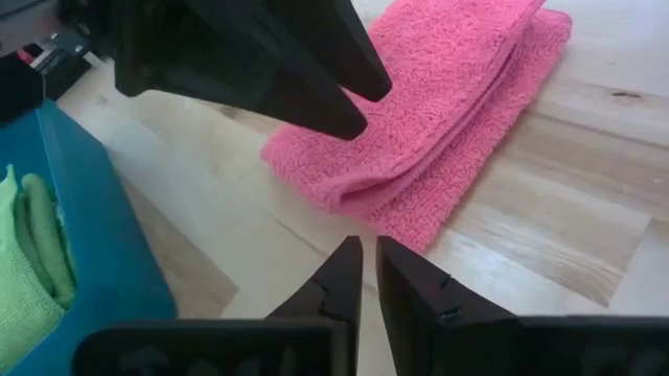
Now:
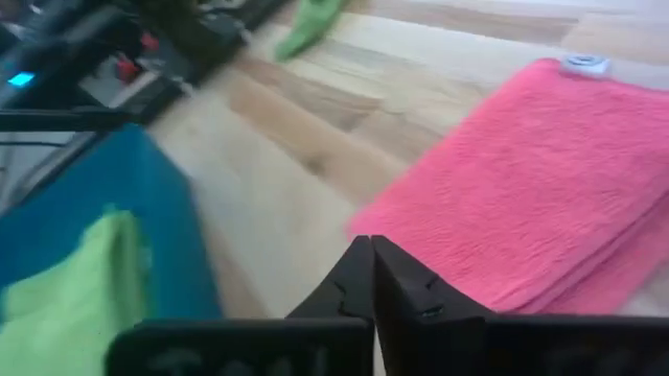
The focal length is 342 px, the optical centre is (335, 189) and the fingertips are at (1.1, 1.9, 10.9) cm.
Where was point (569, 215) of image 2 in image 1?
[439, 99]
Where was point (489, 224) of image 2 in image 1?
[381, 119]
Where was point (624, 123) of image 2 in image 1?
[477, 22]
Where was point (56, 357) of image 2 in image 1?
out of view
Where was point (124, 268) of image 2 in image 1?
[33, 224]
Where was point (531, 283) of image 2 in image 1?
[410, 156]
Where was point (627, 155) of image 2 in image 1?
[478, 44]
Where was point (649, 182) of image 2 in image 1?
[493, 59]
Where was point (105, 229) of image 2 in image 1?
[6, 192]
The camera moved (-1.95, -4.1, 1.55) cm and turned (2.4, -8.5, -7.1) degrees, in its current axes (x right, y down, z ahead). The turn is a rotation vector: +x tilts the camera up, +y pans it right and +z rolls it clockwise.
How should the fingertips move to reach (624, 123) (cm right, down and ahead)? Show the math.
In image 1: (477, 22)
Lens distortion: small
Without the rotation = (477, 22) rotated by (-2.4, 8.5, 7.1) degrees = (558, 50)
Shift in y = 50 - 123 = -73 px
Pixels from centre = 50 - 189 = -139 px
Depth = (focal length * move down - pixels from centre * move ahead) / shift = (342 * (-4.1) - (-139) * 1.55) / (-73) = (-1402.2 - (-215.45)) / (-73) = -1186.75 / (-73) = 16.3 cm
Right of the camera ~ 14.0 cm
Down from the camera ~ -3.2 cm
Offset = (right, down, depth) - fingertips = (14.0, -3.2, 16.3) - (1.1, 1.9, 10.9) = (12.9, -5.1, 5.4) cm
Is that point where the fingertips would close? no
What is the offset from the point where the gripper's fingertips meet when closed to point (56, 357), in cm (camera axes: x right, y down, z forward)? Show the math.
In image 1: out of view, so can't triangulate
Depth ~ 17.9 cm
Right of the camera ~ -14.8 cm
Down from the camera ~ 8.9 cm
Offset = (right, down, depth) - fingertips = (-14.8, 8.9, 17.9) - (1.1, 1.9, 10.9) = (-15.9, 7.0, 7.0) cm
Is that point where the fingertips would close? no
